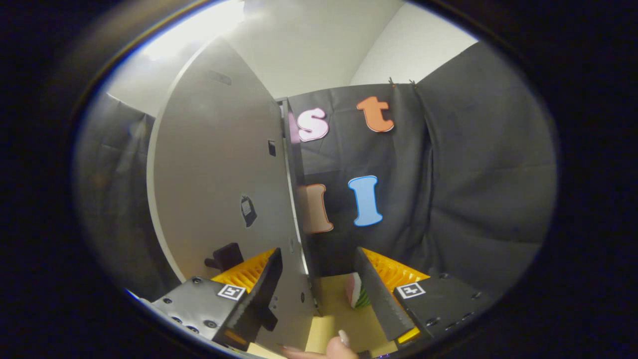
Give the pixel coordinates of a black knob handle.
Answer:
(227, 256)

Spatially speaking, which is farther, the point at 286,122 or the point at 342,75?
the point at 342,75

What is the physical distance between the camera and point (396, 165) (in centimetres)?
73.3

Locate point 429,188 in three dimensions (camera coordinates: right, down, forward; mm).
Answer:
(515, 15, 676)

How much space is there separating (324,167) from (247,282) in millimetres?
748

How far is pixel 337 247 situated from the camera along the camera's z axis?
830 mm

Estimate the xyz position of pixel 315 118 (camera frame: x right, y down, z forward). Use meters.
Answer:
(-0.041, -0.410, 0.797)

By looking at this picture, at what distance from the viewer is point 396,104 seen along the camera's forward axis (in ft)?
2.24

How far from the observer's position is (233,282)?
0.08 m

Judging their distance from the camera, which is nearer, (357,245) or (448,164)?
(448,164)

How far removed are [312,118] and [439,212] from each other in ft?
2.82

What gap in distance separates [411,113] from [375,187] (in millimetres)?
484

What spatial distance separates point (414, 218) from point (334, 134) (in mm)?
641

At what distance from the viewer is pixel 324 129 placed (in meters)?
0.79

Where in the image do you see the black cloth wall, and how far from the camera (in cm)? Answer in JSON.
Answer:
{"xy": [449, 199], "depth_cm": 59.1}

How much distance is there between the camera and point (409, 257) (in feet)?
2.52

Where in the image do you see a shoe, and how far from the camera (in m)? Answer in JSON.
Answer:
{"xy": [354, 291], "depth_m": 0.524}

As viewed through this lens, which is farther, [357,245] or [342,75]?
[342,75]

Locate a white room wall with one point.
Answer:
(319, 45)

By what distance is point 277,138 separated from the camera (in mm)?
364

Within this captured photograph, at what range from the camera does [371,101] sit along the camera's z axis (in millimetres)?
720
